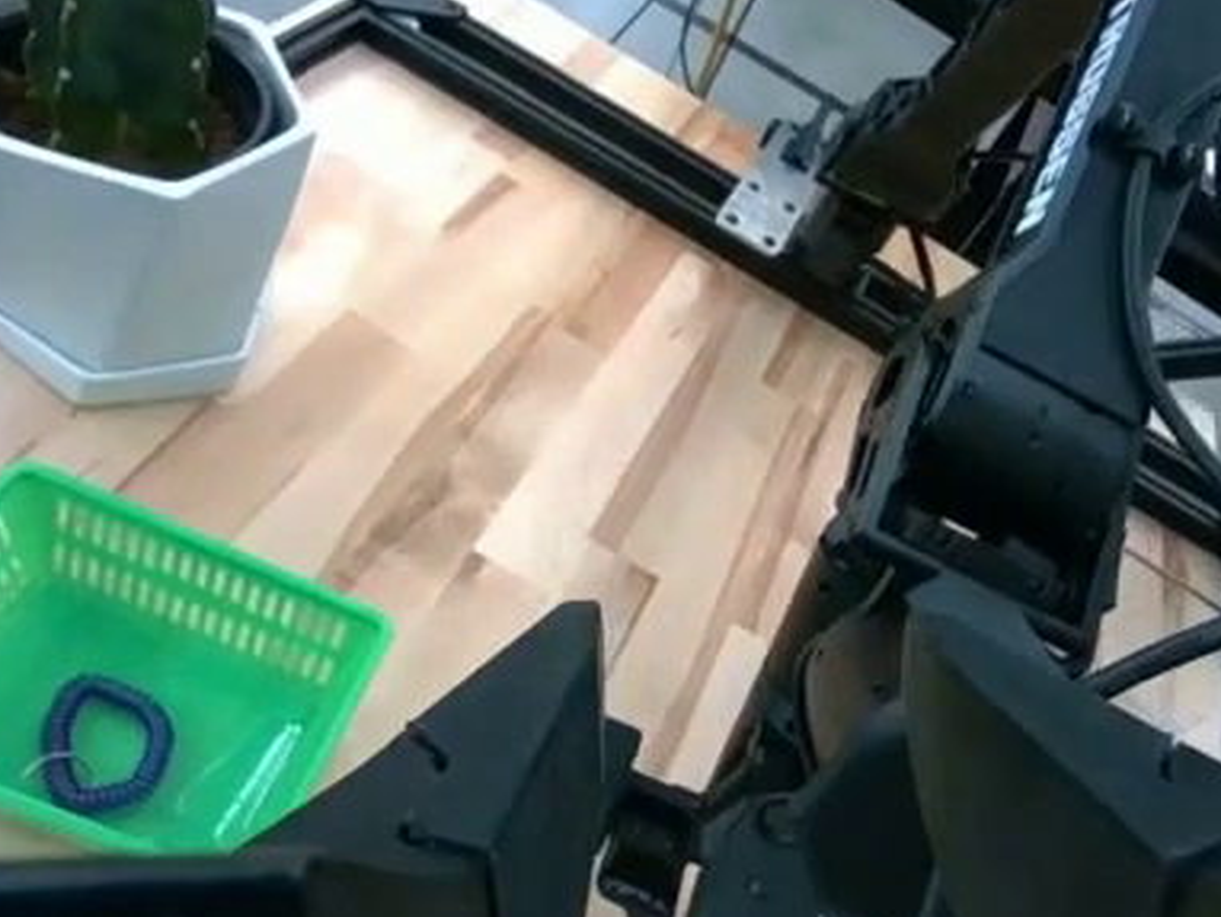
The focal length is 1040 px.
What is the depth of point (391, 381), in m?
0.550
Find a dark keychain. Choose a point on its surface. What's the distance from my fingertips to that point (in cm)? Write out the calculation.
Where the fingertips would meet: pixel (770, 653), depth ≈ 11.0 cm
Dark keychain: pixel (113, 749), depth ≈ 38.6 cm
Ahead = object depth − fingertip depth = 38.6 − 11.0 = 27.6 cm
Right of the fingertips ≈ -22.0 cm
Down from the fingertips ≈ 8.5 cm
Straight-line distance = √(ahead² + right² + down²) = √(27.6² + (-22.0)² + 8.5²) = 36.3 cm
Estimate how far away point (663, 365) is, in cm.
64.3
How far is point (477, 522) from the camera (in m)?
0.516
